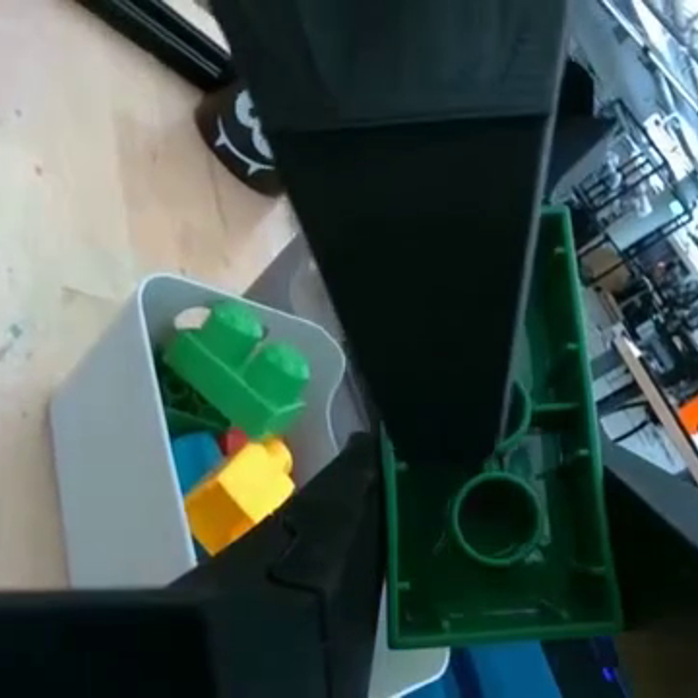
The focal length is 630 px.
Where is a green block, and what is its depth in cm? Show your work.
Location: (247, 371)
Edges: (197, 328), (297, 415)
Size in pixels = √((297 - 197)² + (415 - 328)²) = 133 px
True size ≈ 6.2 cm
Depth = focal length · true size / size in pixels = 630 · 6.2 / 133 = 29.4 cm
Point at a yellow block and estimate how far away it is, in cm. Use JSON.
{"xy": [233, 497], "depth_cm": 26.0}
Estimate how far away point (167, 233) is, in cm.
43.3
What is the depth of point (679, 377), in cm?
285.0
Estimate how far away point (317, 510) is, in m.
0.075
